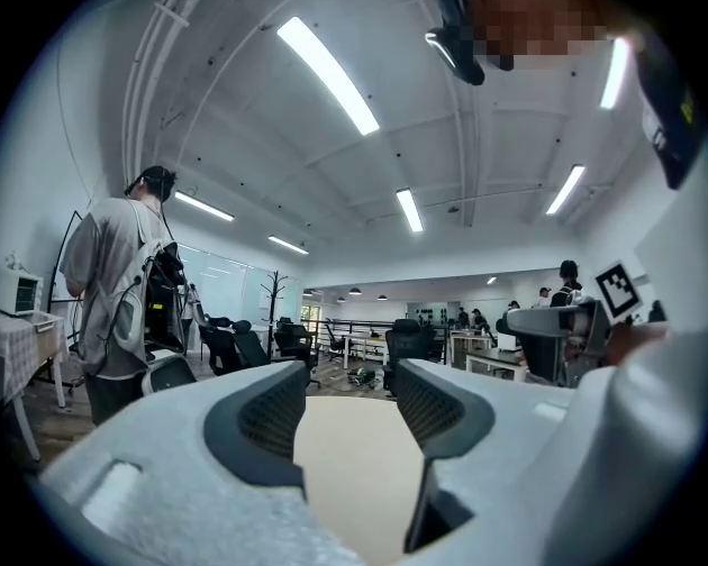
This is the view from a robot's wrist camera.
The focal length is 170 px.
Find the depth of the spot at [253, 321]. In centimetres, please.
423.4 centimetres.
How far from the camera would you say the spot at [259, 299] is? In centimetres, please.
444.0 centimetres.
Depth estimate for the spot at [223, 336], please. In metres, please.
1.566 metres.
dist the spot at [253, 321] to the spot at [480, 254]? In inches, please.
237.2 inches.
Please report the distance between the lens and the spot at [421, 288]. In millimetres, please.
5016 millimetres.
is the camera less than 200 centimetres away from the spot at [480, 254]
No.
